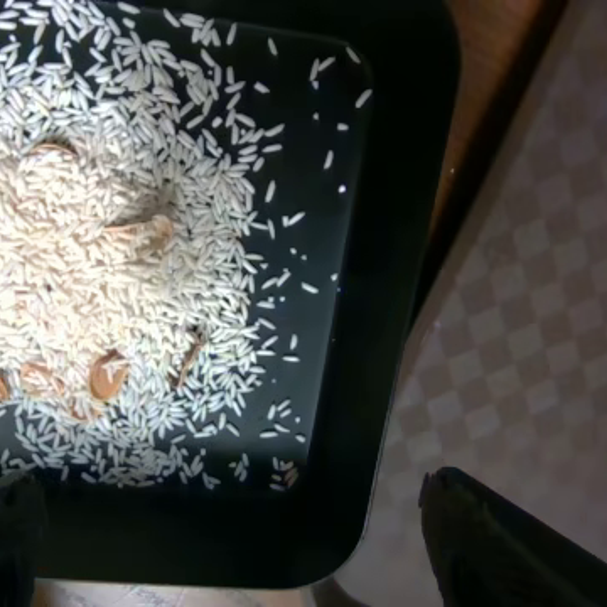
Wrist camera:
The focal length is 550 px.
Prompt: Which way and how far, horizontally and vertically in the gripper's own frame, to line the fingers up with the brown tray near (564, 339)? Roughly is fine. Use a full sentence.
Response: In the tool frame, pointing the fingers straight at the brown tray near (564, 339) calls for a shift of 0.13 m to the right and 0.03 m down.

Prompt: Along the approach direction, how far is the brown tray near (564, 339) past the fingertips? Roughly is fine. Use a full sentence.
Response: Projected onto the approach axis, the distance from the fingertips to the brown tray comes to 0.11 m.

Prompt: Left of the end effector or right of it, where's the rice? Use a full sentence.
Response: Relative to the gripper, the rice is on the left.

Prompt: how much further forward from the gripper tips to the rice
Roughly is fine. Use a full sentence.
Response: Measured along the approach axis, the fingertips are short of the rice by 0.09 m.

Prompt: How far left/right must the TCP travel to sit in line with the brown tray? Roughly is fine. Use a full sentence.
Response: Seen from the wrist camera, the brown tray is offset from the fingertips by 0.13 m to the right.

